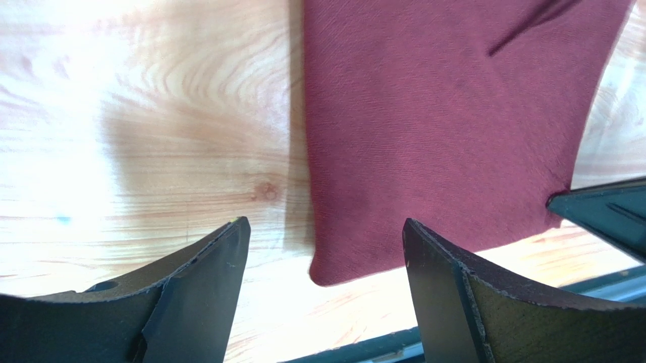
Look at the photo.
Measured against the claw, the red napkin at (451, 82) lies right.
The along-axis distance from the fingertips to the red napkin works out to 4 in.
